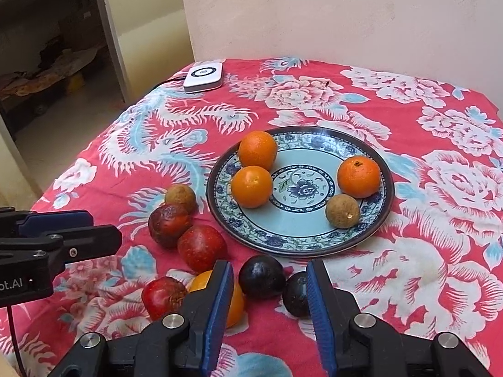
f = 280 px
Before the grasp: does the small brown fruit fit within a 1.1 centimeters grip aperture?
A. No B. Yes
A. No

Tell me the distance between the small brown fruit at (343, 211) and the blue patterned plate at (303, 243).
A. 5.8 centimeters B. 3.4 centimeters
B. 3.4 centimeters

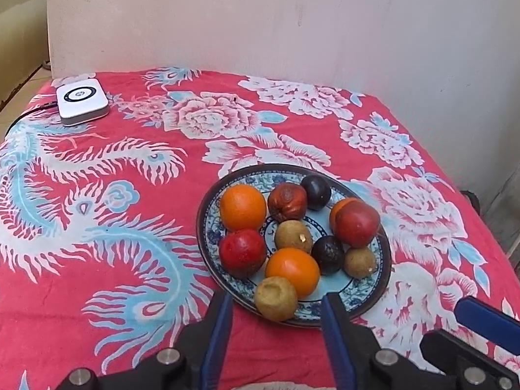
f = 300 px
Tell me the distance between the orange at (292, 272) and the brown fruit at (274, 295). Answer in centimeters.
2.5 centimeters.

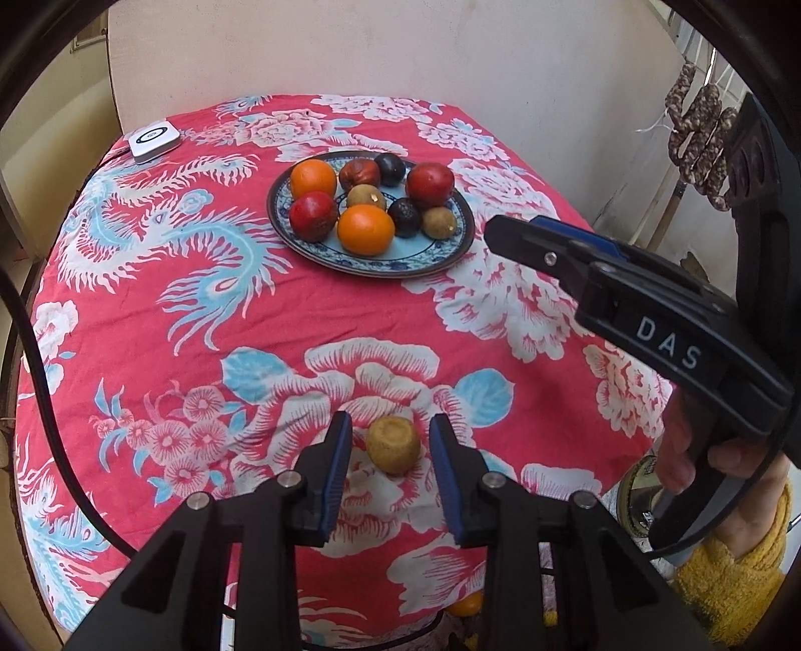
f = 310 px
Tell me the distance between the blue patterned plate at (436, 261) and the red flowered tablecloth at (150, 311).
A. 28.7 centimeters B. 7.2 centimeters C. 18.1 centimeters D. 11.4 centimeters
C. 18.1 centimeters

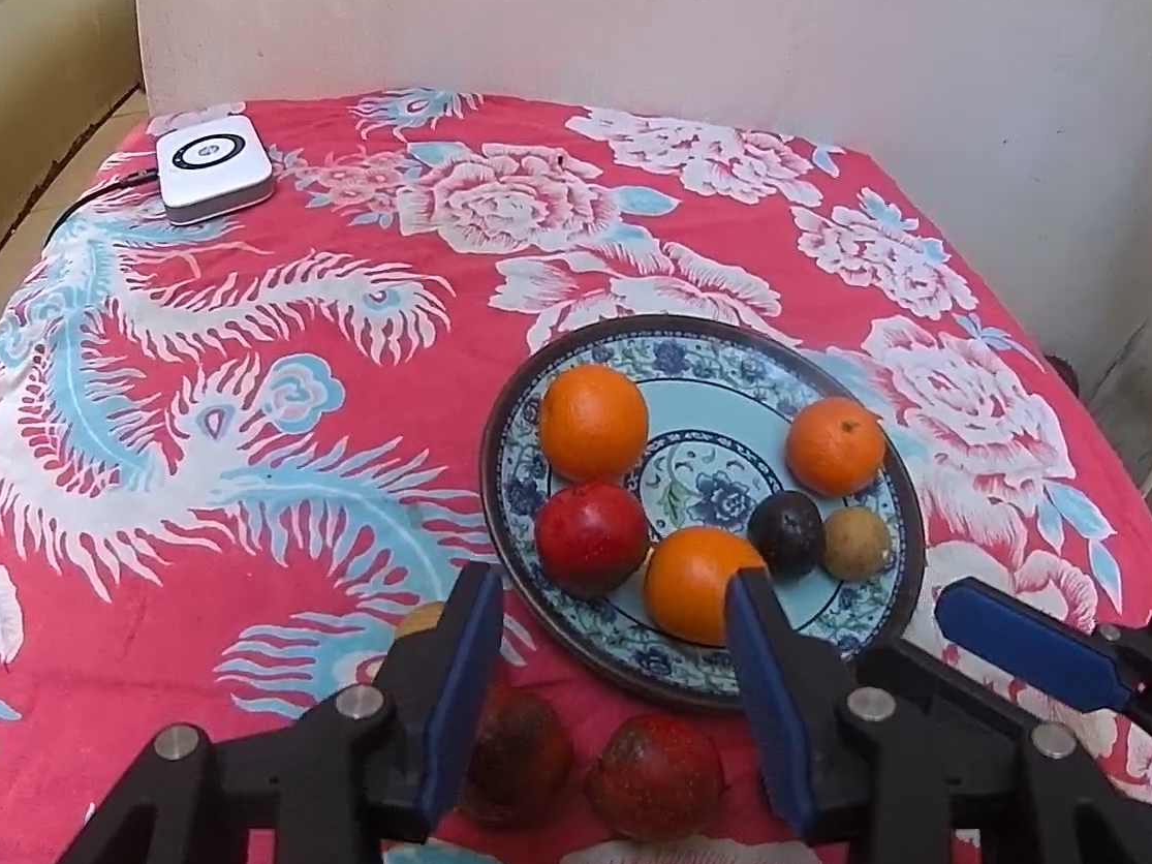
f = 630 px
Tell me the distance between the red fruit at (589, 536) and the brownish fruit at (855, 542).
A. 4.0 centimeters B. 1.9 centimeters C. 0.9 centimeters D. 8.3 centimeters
D. 8.3 centimeters

